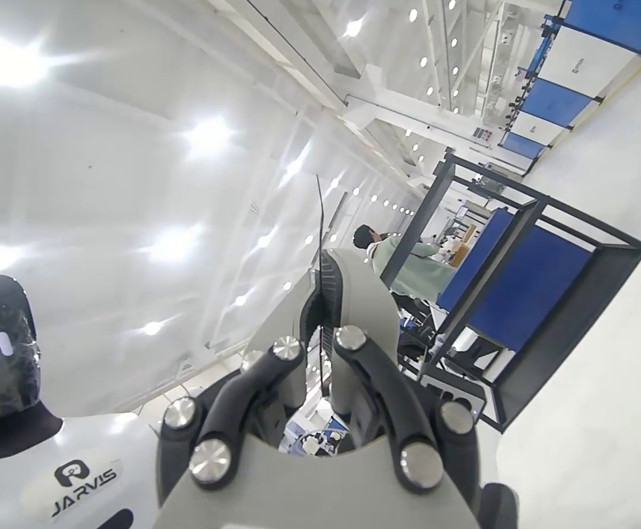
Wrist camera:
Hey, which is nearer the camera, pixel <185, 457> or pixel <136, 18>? It's pixel <185, 457>.
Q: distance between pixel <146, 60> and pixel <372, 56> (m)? 3.83 m or so.
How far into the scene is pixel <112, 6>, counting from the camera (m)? The depth is 2.49 m.
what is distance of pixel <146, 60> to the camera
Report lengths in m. 2.91 m from the camera.
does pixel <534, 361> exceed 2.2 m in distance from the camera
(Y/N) N
